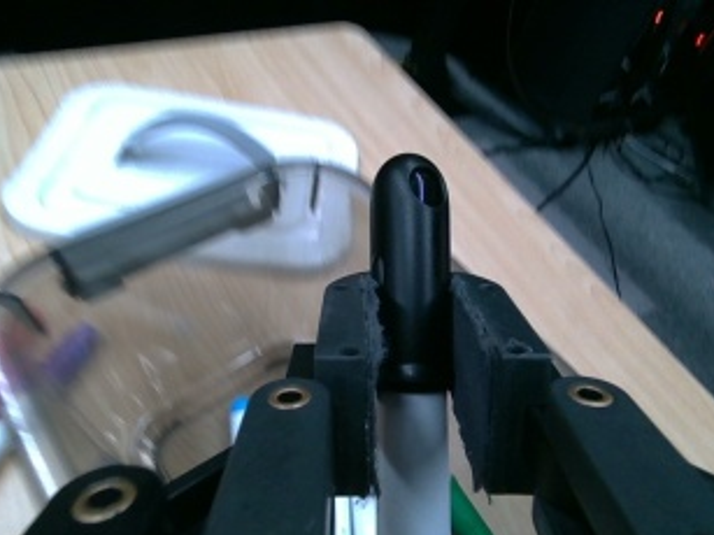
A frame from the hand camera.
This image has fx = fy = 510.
- the black cap at [410, 254] to the container at [110, 350] dist: 18.0 cm
- the black cap breadth: 1.8 cm
- farther item, the black cap vs the container: The container
